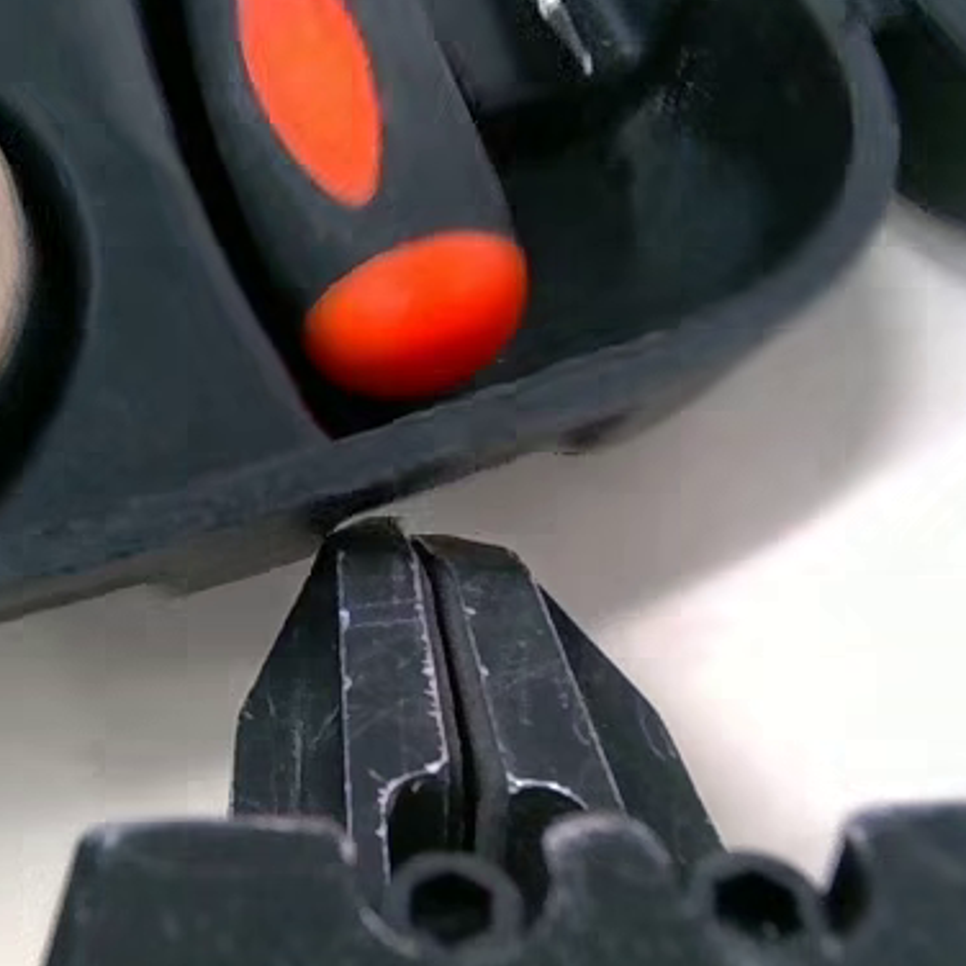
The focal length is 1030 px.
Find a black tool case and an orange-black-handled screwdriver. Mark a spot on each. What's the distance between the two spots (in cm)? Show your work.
Black tool case: at (795, 60), depth ≈ 10.9 cm
Orange-black-handled screwdriver: at (360, 173), depth ≈ 10.1 cm
Difference in the image plane ≈ 4.9 cm
Depth difference = 10.9 - 10.1 = 0.8 cm
Distance = √(difference in the image plane² + depth difference²) = √(4.9² + 0.8²) = 5.0 cm
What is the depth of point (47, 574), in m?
0.09
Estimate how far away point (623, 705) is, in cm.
7.0
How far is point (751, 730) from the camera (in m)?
0.11
